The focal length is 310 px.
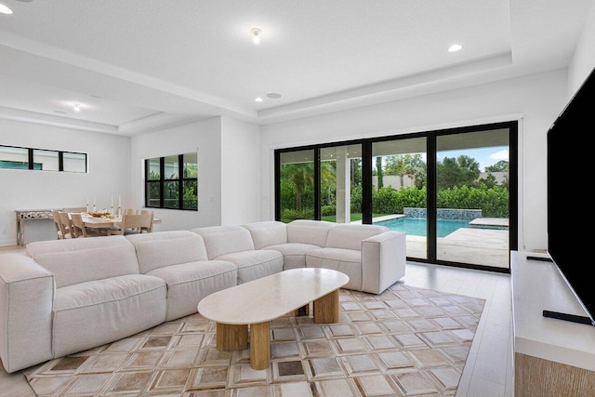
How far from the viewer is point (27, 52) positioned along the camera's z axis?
3289 mm

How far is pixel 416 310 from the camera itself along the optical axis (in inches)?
118

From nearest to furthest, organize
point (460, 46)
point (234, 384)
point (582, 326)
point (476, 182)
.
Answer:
point (582, 326), point (234, 384), point (460, 46), point (476, 182)

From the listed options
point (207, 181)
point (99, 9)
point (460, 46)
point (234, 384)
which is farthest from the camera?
point (207, 181)

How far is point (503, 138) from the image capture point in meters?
4.28

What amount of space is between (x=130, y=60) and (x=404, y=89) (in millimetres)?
3700

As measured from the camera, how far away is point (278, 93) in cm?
511

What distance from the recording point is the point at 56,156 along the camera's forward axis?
7191 millimetres

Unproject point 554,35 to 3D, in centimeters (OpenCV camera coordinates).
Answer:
(244, -155, 294)

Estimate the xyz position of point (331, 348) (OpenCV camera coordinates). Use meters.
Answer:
(0.25, 1.11, 2.29)

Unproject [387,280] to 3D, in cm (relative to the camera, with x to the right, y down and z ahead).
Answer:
(104, 94, 357)

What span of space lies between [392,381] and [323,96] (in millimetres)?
4439

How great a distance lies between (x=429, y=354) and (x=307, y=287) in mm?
1001

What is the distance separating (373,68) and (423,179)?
1.95 metres

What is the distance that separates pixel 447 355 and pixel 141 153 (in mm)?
7953

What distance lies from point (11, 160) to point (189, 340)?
6.99 metres

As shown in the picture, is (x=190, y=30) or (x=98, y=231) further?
(x=98, y=231)

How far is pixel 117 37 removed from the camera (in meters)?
3.24

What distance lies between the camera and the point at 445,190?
4.74m

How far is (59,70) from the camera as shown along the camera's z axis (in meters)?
3.76

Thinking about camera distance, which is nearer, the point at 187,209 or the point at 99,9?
the point at 99,9

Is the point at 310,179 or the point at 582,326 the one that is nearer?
the point at 582,326

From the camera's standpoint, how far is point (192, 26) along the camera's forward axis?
10.00ft
